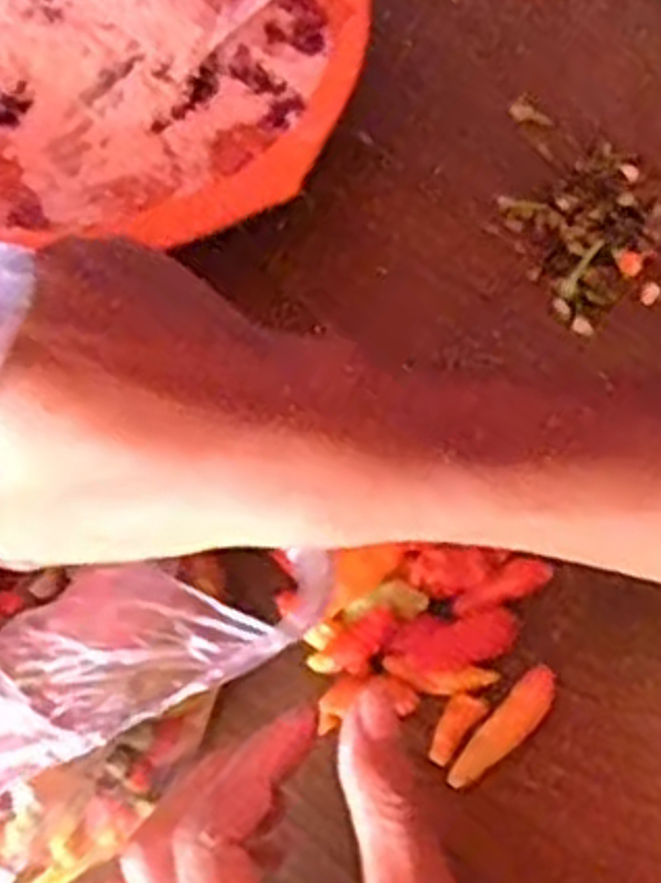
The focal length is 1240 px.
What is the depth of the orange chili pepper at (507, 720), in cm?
38.1
